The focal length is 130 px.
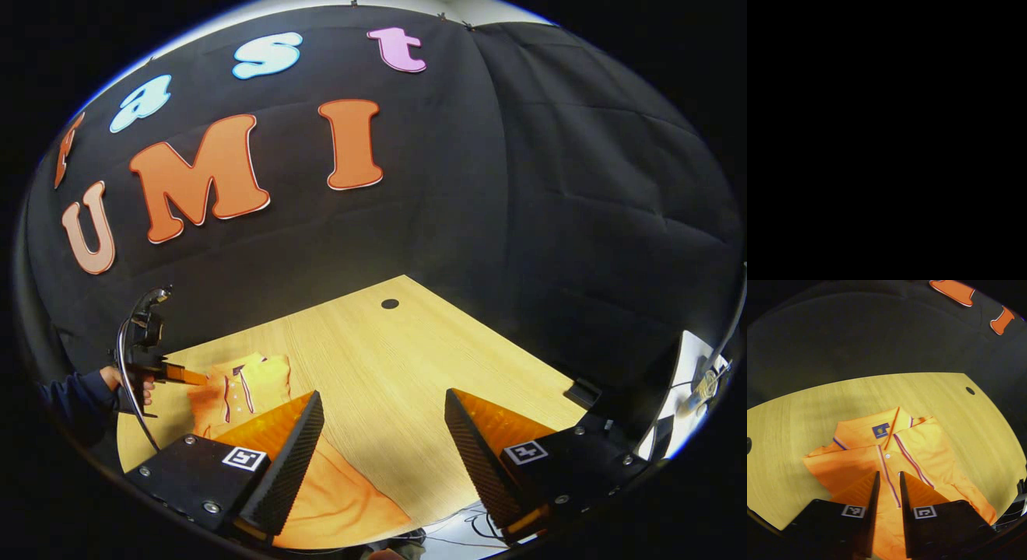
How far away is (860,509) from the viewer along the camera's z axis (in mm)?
61

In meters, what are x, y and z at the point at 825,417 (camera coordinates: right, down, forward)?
(-0.145, -0.008, 0.269)

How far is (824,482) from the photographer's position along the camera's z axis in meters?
0.181

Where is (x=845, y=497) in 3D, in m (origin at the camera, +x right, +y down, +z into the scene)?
(-0.036, 0.075, 0.083)

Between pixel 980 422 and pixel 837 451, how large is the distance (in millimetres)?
435

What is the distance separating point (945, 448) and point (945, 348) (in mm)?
385

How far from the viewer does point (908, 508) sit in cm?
6.8

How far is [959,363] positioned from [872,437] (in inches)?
19.82

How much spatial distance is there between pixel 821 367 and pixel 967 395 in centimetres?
51.2

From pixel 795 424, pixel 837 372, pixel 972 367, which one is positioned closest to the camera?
pixel 795 424

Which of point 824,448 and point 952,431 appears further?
point 952,431

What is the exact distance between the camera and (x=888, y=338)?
0.266 metres

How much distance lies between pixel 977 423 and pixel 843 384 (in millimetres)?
448

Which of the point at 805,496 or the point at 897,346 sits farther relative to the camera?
the point at 897,346

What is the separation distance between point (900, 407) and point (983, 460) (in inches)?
11.67

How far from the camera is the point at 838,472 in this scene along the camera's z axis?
0.639ft

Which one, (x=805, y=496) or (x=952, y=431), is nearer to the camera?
(x=805, y=496)

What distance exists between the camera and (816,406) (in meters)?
0.281

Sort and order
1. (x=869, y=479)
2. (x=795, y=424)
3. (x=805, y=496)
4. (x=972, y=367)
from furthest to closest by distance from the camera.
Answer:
(x=972, y=367) → (x=795, y=424) → (x=805, y=496) → (x=869, y=479)

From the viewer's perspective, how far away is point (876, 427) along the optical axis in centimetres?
26.9

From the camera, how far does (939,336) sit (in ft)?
0.949

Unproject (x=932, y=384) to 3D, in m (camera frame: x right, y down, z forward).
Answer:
(0.161, -0.146, 0.404)

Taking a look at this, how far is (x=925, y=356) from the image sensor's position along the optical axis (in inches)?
14.61
